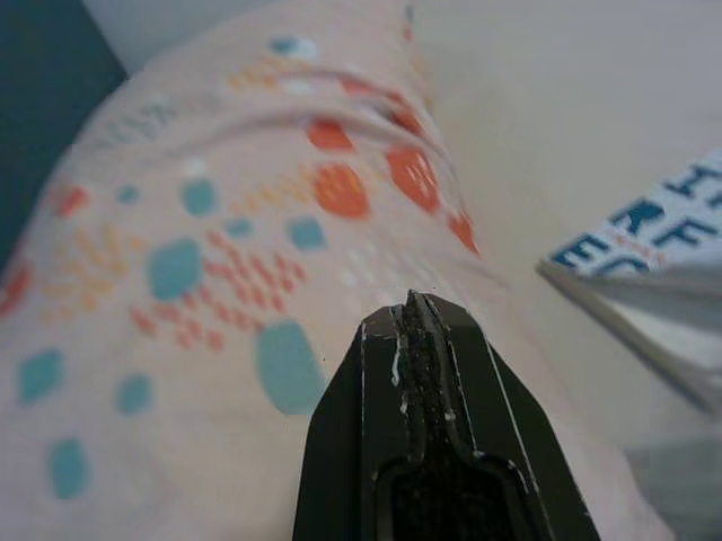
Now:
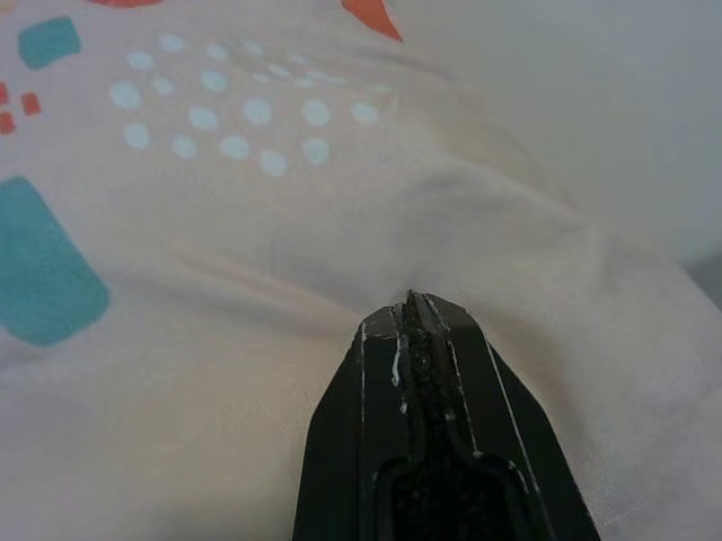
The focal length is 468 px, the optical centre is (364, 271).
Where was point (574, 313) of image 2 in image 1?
hidden
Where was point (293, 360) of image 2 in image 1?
hidden
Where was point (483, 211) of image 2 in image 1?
hidden
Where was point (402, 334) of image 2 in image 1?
on the gripper
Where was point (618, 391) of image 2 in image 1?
hidden
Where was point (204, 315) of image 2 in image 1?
hidden
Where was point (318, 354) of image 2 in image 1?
hidden
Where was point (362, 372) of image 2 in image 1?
on the gripper
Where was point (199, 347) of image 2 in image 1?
hidden
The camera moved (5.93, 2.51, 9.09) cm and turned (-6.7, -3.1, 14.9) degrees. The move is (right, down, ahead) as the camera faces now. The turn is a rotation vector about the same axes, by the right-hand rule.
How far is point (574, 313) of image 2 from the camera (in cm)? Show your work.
Same point in image 1: hidden, so can't triangulate
Estimated depth ≈ 10.3 cm
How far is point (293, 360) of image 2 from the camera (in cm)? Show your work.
Same point in image 1: hidden, so can't triangulate
Estimated depth ≈ 10.1 cm
